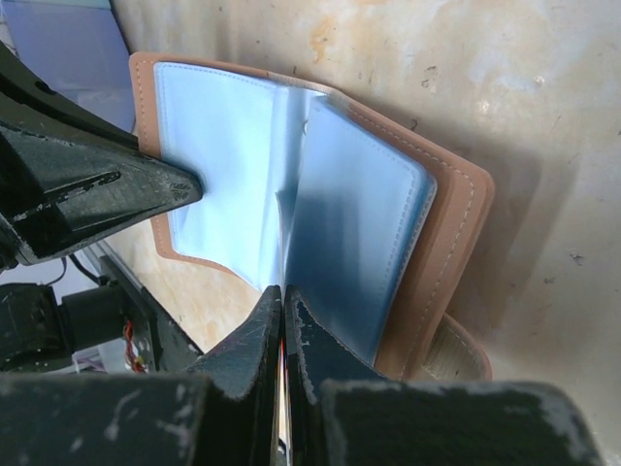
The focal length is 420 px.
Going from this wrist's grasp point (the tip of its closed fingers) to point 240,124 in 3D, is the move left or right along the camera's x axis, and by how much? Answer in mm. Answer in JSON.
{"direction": "left", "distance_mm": 19}

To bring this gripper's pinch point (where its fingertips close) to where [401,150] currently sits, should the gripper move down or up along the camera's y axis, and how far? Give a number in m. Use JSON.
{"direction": "up", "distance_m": 0.044}

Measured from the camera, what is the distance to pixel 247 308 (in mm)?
240

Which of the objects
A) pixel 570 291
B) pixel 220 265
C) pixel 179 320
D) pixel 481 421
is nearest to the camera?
pixel 481 421

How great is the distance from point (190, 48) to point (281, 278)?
14.4 centimetres

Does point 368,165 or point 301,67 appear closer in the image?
point 368,165

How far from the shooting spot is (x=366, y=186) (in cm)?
12.1

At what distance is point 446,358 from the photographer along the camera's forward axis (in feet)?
0.397

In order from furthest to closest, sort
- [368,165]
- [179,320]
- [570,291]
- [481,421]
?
[179,320] → [368,165] → [570,291] → [481,421]

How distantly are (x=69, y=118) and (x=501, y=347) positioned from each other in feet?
0.620

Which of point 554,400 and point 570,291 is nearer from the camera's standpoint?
point 554,400

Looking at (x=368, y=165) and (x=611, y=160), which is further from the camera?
(x=368, y=165)

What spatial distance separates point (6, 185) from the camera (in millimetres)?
168

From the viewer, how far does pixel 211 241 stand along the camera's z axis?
20.2cm

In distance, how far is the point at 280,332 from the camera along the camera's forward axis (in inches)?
4.23

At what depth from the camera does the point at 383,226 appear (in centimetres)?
11.6

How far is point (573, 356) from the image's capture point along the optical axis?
10.1 cm

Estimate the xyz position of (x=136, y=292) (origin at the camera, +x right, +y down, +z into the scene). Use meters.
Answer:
(-0.186, 0.064, 0.440)

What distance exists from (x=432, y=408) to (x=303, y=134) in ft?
0.437

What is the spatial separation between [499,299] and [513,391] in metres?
0.087

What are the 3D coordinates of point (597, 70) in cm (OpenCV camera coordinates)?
(5.8, -3.3, 8.6)

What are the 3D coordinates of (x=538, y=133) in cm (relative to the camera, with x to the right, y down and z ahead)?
(5.2, -2.3, 9.7)

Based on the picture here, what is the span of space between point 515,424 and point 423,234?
8.0 centimetres

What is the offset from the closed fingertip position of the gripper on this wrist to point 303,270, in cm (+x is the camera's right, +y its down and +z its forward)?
(0.6, -0.8, 0.2)

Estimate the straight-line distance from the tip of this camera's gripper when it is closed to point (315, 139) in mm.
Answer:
54

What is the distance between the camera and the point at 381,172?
11.5 cm

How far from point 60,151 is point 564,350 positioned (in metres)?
0.184
